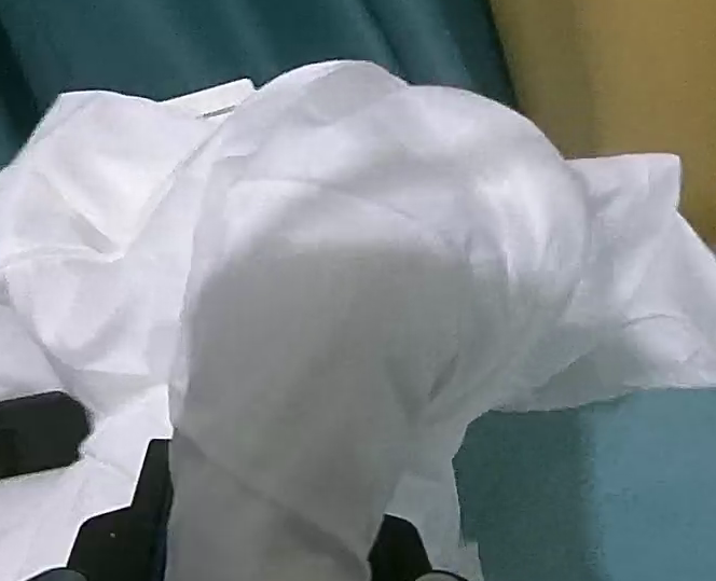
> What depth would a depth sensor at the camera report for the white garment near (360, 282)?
0.101 meters.
